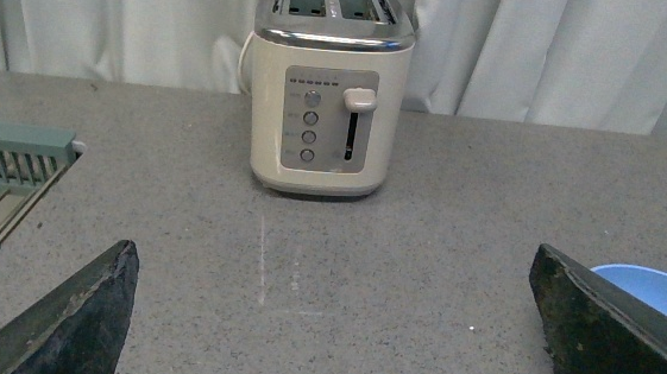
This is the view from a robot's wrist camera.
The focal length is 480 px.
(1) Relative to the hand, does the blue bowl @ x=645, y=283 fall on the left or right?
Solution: Right.
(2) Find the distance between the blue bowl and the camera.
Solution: Approximately 37 cm.
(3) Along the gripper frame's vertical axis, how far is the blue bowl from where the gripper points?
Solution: Down: 19 cm.
